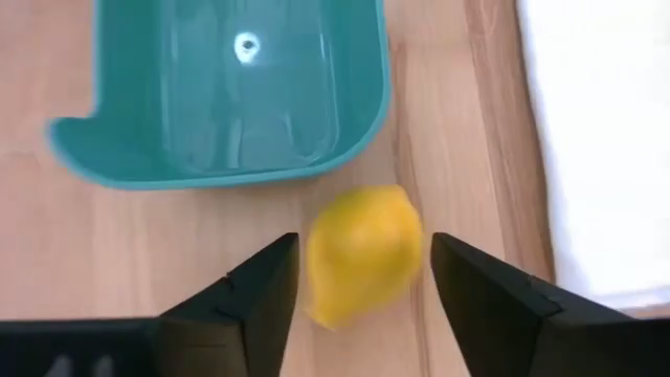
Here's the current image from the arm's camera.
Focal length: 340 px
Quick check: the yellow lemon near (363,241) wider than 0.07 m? Nope
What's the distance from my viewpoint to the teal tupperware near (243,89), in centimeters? 16.0 cm
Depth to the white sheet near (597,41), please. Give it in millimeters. 167 mm
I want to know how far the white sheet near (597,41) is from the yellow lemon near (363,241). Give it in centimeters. 16.1 cm
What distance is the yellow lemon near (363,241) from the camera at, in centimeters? 11.3 cm
